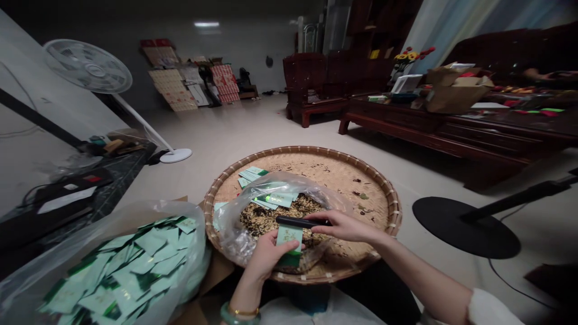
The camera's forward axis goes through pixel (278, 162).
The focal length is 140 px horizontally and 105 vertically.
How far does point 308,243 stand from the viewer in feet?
1.240

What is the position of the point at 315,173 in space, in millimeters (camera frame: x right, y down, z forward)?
(171, 68, 656)

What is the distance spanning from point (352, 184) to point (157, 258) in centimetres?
70.4

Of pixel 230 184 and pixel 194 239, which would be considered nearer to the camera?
pixel 194 239

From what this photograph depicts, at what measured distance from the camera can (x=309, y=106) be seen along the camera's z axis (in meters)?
1.858

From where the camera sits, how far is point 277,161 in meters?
0.780

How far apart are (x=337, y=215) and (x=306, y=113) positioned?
6.361 ft

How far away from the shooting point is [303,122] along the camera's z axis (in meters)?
2.042

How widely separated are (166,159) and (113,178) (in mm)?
488

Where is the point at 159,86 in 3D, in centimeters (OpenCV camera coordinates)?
(-293.4, -248.5, 345.9)

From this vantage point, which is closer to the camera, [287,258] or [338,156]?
[287,258]

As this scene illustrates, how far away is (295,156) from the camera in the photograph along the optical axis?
78.8 cm

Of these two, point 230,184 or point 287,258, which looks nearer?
point 287,258

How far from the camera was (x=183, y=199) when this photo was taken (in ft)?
2.325

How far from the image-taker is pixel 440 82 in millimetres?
879

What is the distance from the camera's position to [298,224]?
320 millimetres

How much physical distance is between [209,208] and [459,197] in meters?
1.606

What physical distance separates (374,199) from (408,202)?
76.1 centimetres

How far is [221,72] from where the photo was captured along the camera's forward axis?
4.017 m

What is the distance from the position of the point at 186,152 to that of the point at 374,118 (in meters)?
2.196

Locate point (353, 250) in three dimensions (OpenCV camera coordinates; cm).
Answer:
(19.9, 31.4, 37.5)
